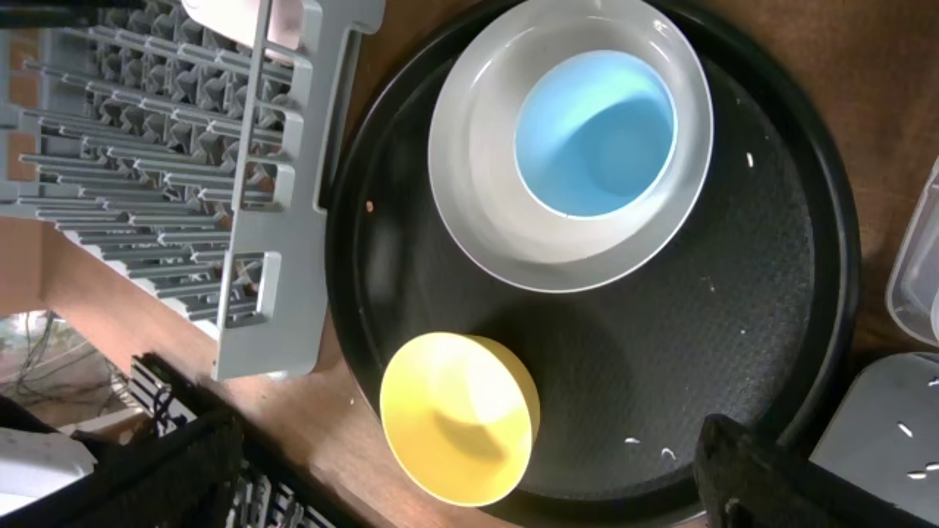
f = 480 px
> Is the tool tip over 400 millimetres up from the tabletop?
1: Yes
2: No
2
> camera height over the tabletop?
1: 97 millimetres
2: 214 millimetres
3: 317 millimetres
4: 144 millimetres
3
